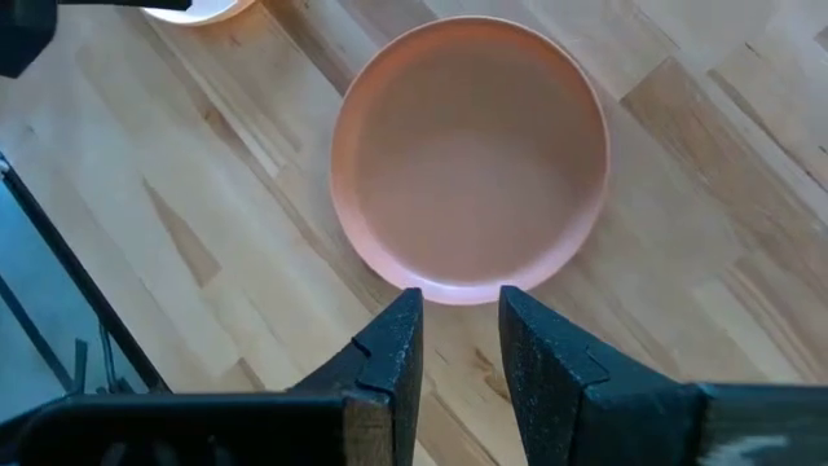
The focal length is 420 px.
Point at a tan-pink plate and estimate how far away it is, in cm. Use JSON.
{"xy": [472, 154], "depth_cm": 29.0}
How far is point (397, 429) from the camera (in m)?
0.064
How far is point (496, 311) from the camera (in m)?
0.298
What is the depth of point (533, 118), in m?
0.275
